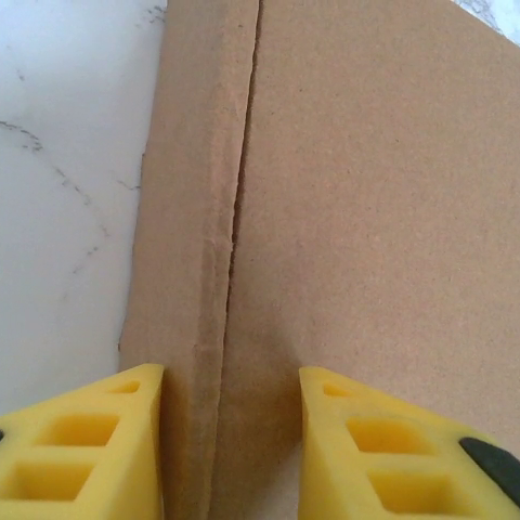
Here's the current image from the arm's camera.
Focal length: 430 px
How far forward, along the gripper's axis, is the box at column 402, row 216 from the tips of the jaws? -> 6 centimeters
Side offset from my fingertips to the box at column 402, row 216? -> 5 centimeters right
